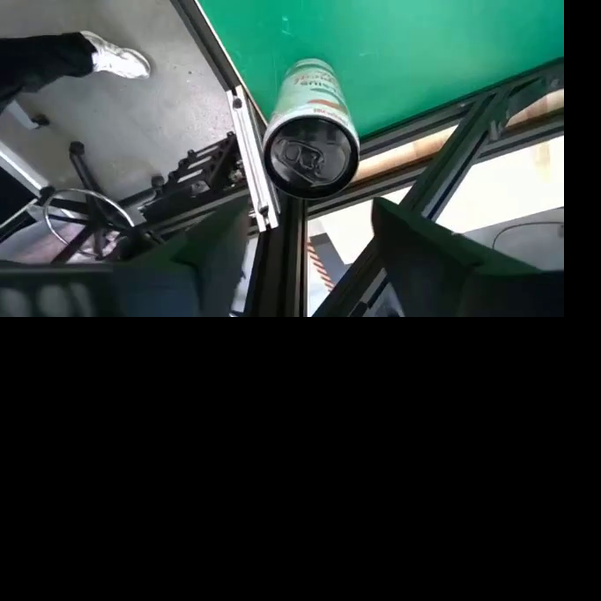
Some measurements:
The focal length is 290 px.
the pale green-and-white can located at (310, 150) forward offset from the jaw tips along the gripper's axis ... 4.1 cm
